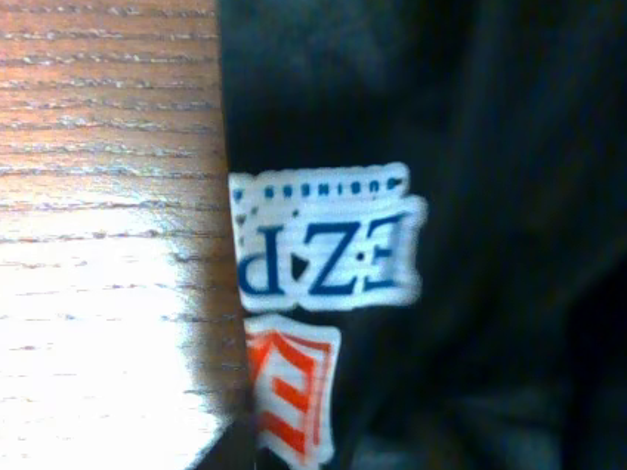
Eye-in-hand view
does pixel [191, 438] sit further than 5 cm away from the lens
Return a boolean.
True
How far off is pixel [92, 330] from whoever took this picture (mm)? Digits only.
93
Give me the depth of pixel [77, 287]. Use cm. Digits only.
9.1
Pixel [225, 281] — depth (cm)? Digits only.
9.2
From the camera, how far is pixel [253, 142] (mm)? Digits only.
84
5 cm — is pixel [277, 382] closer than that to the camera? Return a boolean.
False
